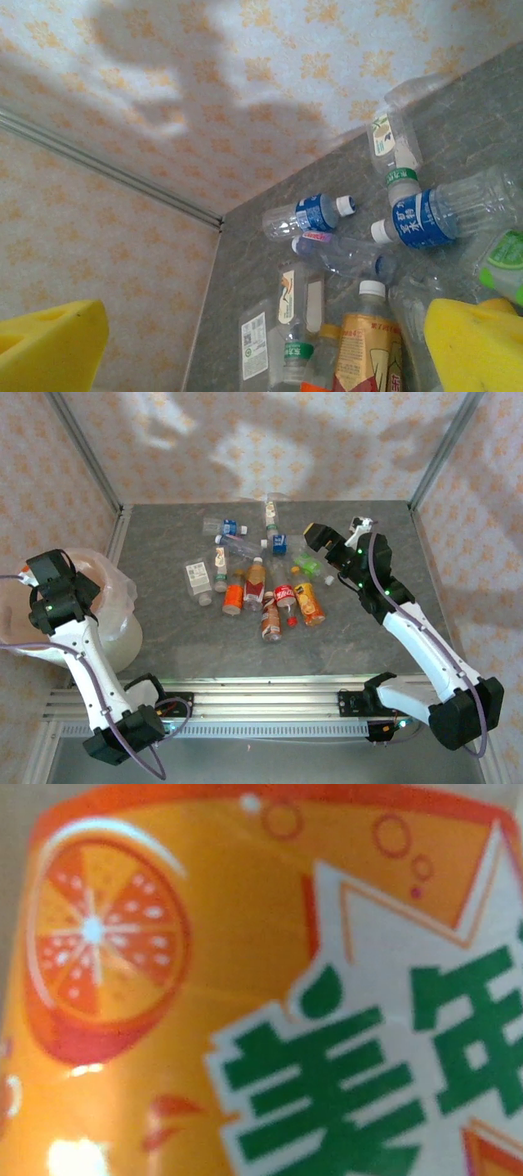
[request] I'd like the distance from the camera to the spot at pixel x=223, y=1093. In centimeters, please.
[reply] 5
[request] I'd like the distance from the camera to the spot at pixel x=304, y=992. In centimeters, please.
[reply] 5
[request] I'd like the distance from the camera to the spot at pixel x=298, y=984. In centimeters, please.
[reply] 5
